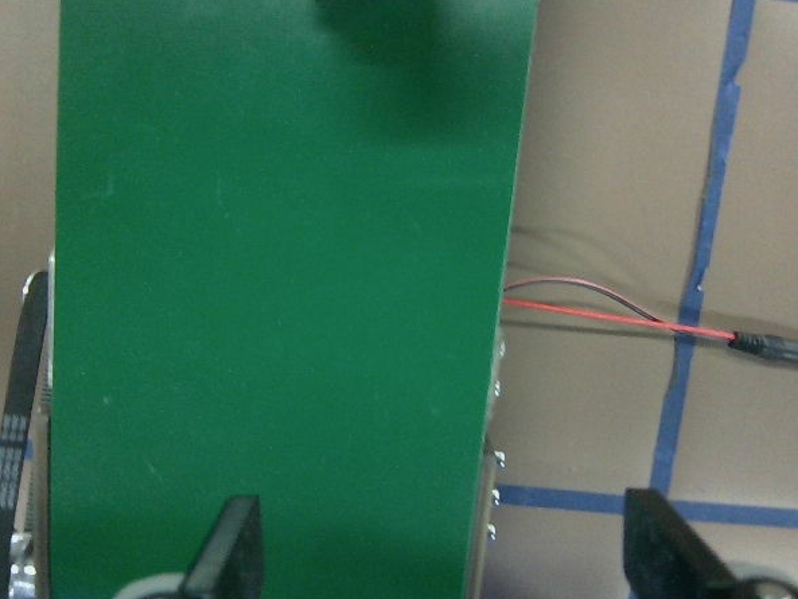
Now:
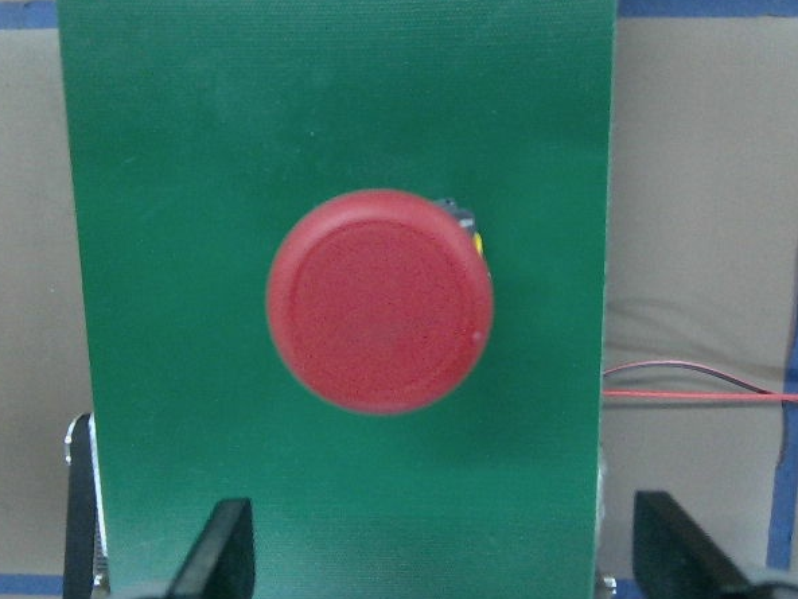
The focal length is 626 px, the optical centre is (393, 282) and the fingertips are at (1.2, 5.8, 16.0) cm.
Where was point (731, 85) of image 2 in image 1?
[651, 43]
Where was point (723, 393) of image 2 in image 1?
[619, 316]
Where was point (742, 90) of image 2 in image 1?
[661, 49]
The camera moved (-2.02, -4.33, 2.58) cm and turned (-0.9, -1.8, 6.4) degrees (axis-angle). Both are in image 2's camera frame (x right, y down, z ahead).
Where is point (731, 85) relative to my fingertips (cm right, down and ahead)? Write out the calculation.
Match in image 1: (651, 43)
Lens distortion: small
Corrected for the turn = (651, 43) rotated by (0.9, 1.8, -6.4) degrees = (647, -1)
Disparity in y = -1 − 85 = -86 px
Pixels from centre = -1 − 282 = -283 px
Depth = (focal length × move down − pixels from centre × move ahead) / disparity = (626 × (-4.33) − (-283) × 2.58) / (-86) = (-2710.58 − (-730.14)) / (-86) = -1980.44 / (-86) = 23.0 cm
Right of the camera = (x − centre x) × depth / focal length = (731 − 393) × 23.0 / 626 = 12.4 cm
Down from the camera = (y − centre y) × depth / focal length = (85 − 282) × 23.0 / 626 = -7.2 cm
Offset = (right, down, depth) − fingertips = (12.4, -7.2, 23.0) − (1.2, 5.8, 16.0) = (11.2, -13.0, 7.0) cm
Between the fingers? no
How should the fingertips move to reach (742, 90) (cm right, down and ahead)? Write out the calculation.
Match in image 1: (661, 49)
Lens distortion: small
Corrected for the turn = (661, 49) rotated by (0.9, 1.8, -6.4) degrees = (657, 4)
Disparity in y = 4 − 90 = -86 px
Pixels from centre = 4 − 282 = -278 px
Depth = (focal length × move down − pixels from centre × move ahead) / disparity = (626 × (-4.33) − (-278) × 2.58) / (-86) = (-2710.58 − (-717.24)) / (-86) = -1993.34 / (-86) = 23.2 cm
Right of the camera = (x − centre x) × depth / focal length = (742 − 393) × 23.2 / 626 = 12.9 cm
Down from the camera = (y − centre y) × depth / focal length = (90 − 282) × 23.2 / 626 = -7.1 cm
Offset = (right, down, depth) − fingertips = (12.9, -7.1, 23.2) − (1.2, 5.8, 16.0) = (11.7, -12.9, 7.2) cm
Between the fingers? no
